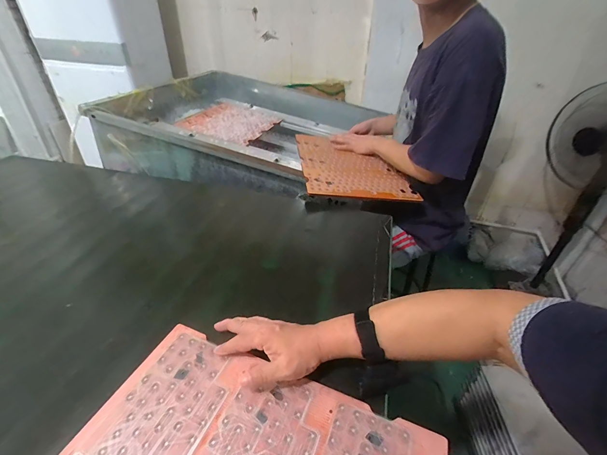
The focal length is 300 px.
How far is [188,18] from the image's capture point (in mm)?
1491

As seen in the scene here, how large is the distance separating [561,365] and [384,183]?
0.60 meters

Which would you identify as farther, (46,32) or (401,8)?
(46,32)

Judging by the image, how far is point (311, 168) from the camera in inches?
33.04

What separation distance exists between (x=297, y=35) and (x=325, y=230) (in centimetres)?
115.4

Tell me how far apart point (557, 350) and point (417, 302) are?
0.435 ft

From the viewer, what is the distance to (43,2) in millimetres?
1212

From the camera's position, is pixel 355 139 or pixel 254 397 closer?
pixel 254 397

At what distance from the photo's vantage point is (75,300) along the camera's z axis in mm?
502

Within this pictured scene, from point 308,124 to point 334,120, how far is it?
0.18 meters

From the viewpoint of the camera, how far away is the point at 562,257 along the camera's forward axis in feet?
4.04

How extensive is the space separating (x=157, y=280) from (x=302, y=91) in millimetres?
1181

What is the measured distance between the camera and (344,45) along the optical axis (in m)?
1.37

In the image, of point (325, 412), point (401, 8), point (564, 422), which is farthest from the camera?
point (401, 8)

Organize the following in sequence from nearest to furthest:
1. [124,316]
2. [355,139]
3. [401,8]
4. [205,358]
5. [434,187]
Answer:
[205,358]
[124,316]
[434,187]
[355,139]
[401,8]

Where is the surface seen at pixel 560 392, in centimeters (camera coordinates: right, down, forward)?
(22.7, 14.5, 26.9)

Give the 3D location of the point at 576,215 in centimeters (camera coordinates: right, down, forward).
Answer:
(98.3, -4.4, 109.7)

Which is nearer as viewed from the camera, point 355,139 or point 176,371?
point 176,371

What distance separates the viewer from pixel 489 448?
2.633 feet

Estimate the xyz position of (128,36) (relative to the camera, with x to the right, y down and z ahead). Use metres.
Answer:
(-0.722, -0.790, 1.257)

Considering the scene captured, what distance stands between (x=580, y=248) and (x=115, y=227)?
153.5 cm

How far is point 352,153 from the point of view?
37.32 inches

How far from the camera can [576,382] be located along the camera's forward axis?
0.854ft
